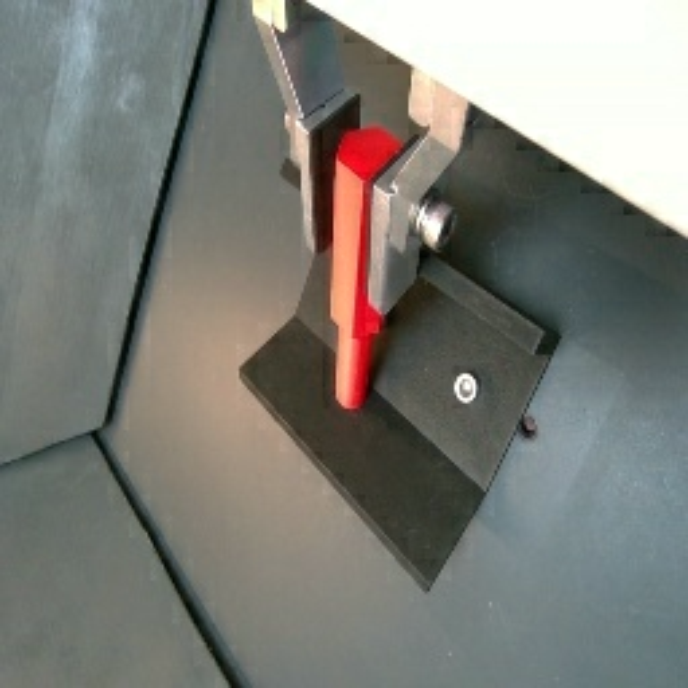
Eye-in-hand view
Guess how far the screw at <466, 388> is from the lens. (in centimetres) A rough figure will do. 18 centimetres
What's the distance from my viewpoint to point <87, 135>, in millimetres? 291 millimetres
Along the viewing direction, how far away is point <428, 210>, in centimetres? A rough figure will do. 11 centimetres
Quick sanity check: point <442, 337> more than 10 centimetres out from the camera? yes
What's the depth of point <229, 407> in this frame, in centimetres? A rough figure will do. 27 centimetres
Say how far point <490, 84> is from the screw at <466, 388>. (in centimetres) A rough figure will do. 12 centimetres
